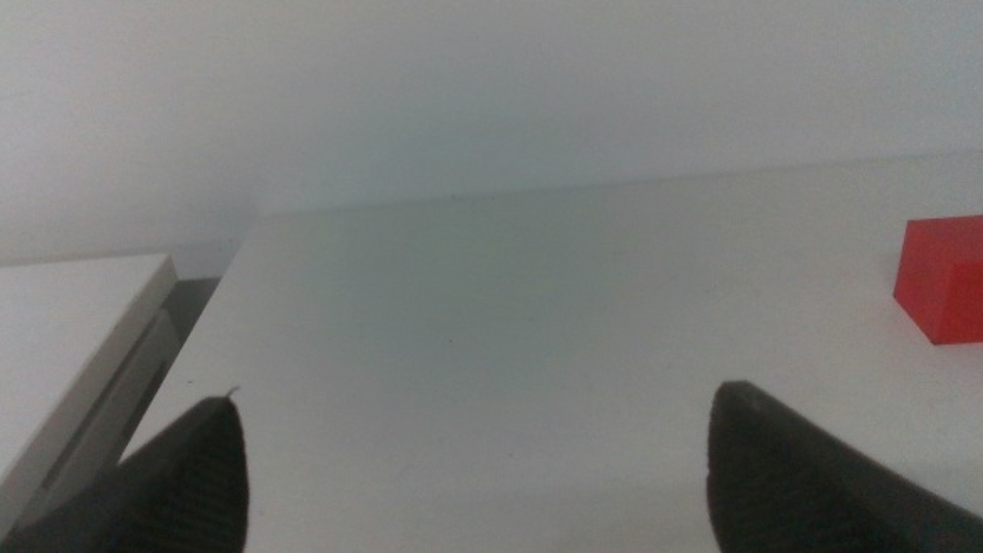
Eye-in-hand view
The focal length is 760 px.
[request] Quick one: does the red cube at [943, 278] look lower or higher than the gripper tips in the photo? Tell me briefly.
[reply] In the photo, the red cube at [943, 278] appears higher than the gripper tips.
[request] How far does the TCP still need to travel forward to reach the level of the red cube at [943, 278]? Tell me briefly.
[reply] 0.260 m.
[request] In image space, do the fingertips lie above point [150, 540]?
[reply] Yes.
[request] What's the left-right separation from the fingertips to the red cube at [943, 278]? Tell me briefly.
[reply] It's 0.252 m right.
